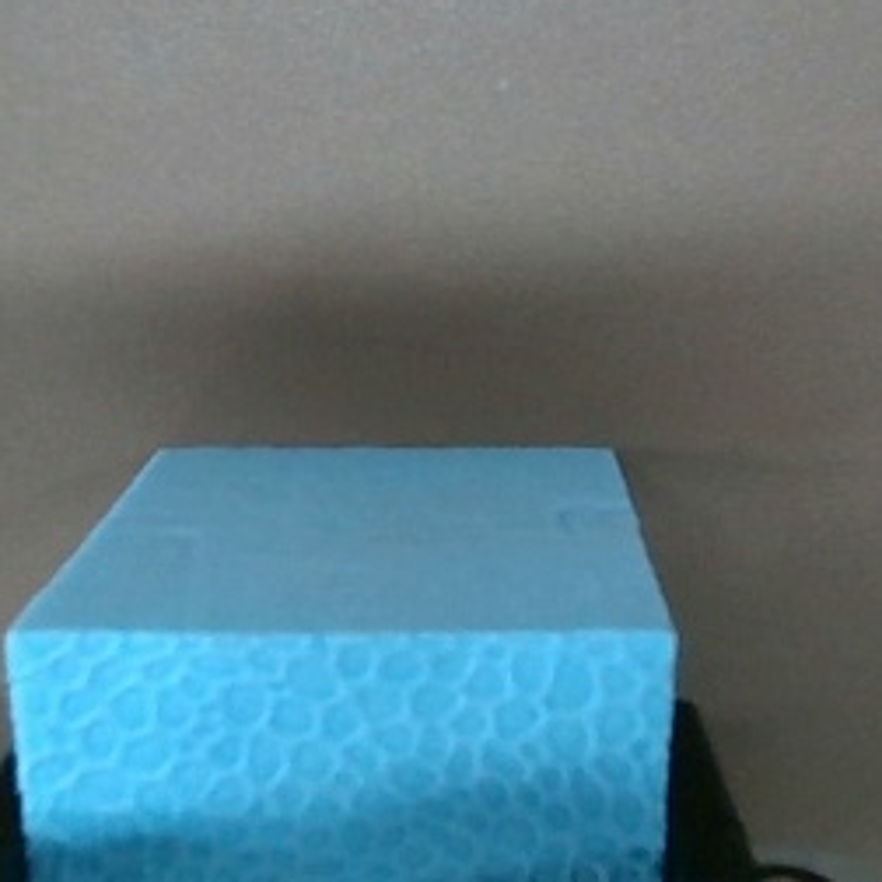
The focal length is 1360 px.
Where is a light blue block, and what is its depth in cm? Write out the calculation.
Location: (341, 698)
Edges: (19, 761), (666, 761)
Size in the image = 666 - 19 = 647 px
Real size ~ 5.8 cm
Depth = focal length * real size / size in the image = 1360 * 5.8 / 647 = 12.2 cm
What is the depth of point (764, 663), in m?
0.17
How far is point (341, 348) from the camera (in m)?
0.16
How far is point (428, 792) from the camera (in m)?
0.12
